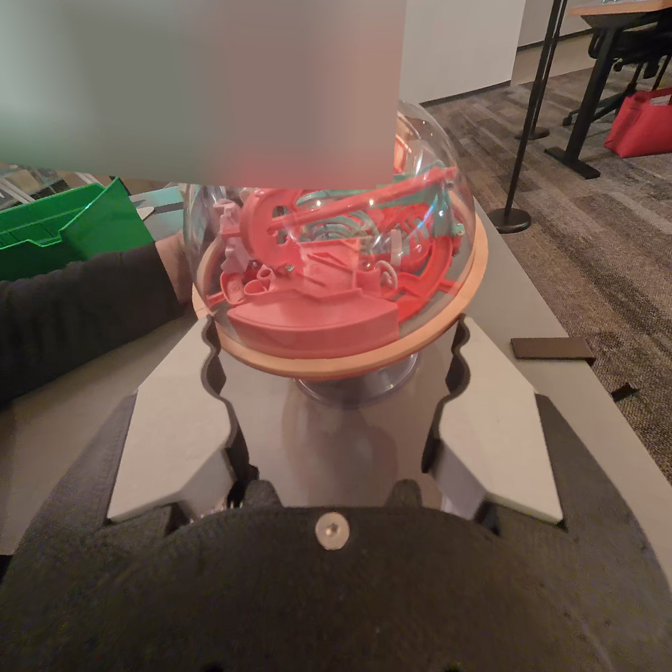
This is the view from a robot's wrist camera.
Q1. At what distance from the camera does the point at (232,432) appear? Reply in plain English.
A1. Looks like 7.1 cm.

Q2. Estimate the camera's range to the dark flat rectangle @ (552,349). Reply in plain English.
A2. About 19.4 cm.

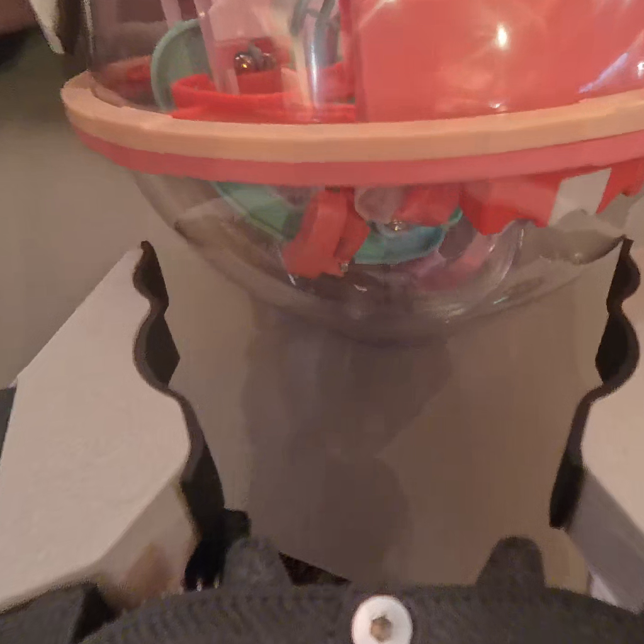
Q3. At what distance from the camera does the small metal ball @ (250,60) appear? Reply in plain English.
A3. Looks like 7.8 cm.

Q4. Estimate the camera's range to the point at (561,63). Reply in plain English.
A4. About 6.7 cm.

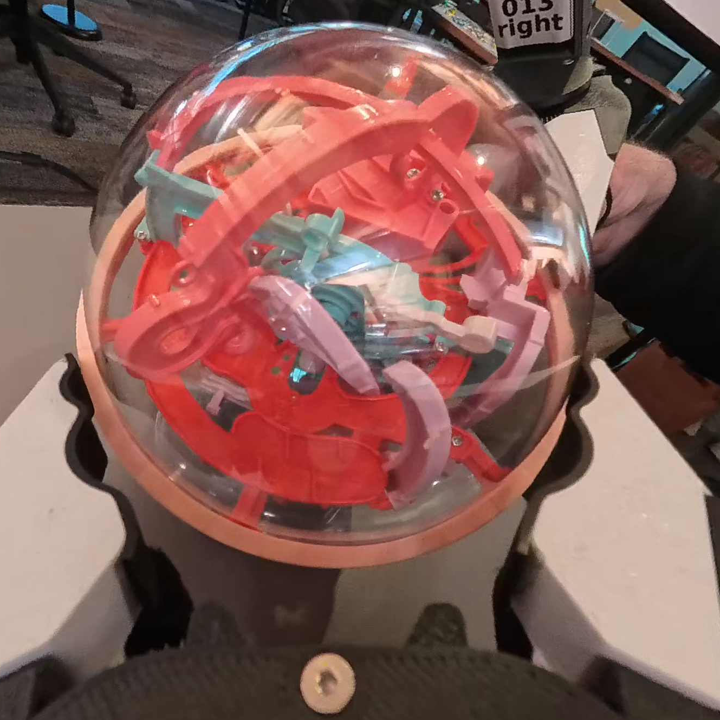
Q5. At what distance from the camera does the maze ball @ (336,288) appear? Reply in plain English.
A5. Looks like 10.4 cm.

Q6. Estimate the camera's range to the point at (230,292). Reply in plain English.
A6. About 10.1 cm.

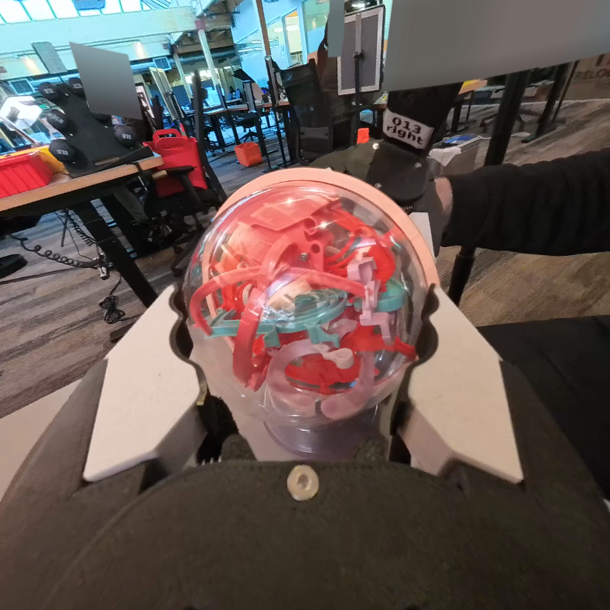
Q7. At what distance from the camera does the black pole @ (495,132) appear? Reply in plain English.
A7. Looks like 38.1 cm.

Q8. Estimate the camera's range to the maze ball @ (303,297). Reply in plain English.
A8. About 12.4 cm.

